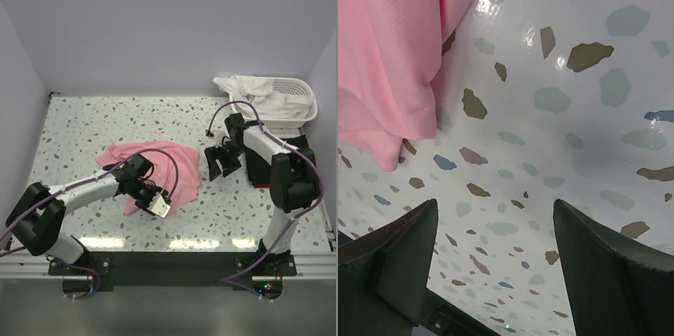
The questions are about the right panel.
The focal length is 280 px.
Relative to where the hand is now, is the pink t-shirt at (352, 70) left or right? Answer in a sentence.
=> Aligning the TCP with the pink t-shirt at (352, 70) requires a shift to the left.
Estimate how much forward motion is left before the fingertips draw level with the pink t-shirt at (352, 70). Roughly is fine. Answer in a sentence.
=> The fingertips would draw even with the pink t-shirt at (352, 70) after a forward move of 3 inches.
